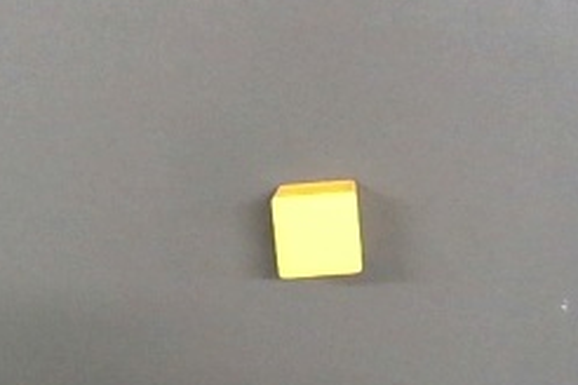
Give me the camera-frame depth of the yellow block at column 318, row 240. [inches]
Approx. 21.3 in
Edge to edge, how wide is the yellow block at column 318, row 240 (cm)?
Approx. 4.9 cm
